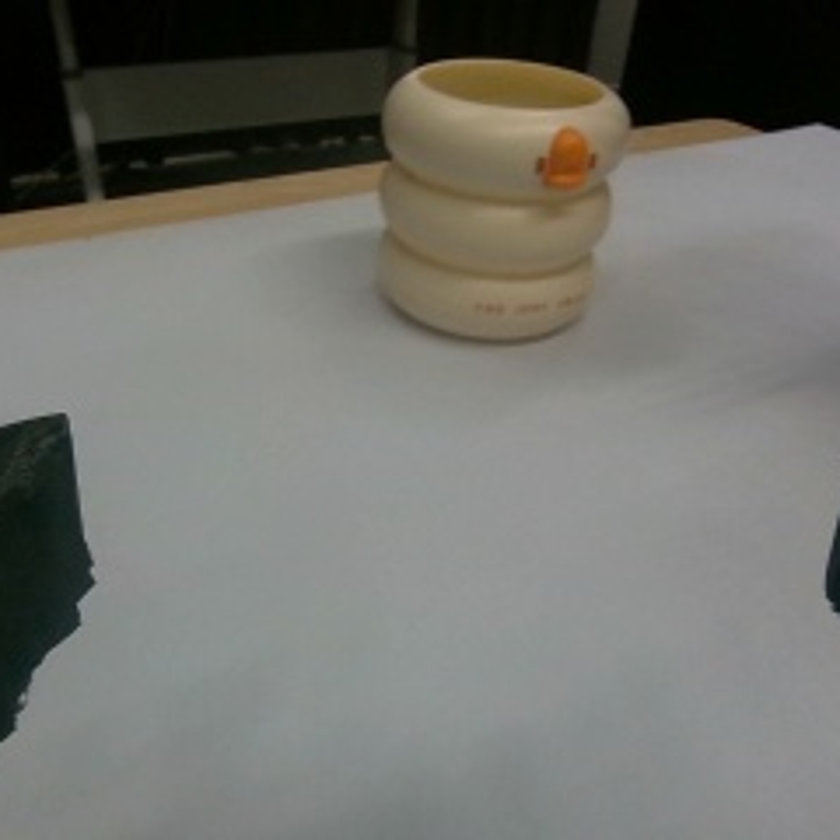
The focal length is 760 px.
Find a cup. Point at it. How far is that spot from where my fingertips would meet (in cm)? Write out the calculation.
Where the fingertips would meet: pixel (449, 471), depth ≈ 11.4 cm
Cup: pixel (502, 173), depth ≈ 28.7 cm
Ahead = object depth - fingertip depth = 28.7 - 11.4 = 17.3 cm
Right of the fingertips ≈ 3.5 cm
Down from the fingertips ≈ -10.1 cm
Straight-line distance = √(ahead² + right² + down²) = √(17.3² + 3.5² + (-10.1)²) = 20.3 cm
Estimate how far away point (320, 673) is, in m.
0.204
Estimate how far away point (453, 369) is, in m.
0.322
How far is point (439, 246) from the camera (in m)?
0.314
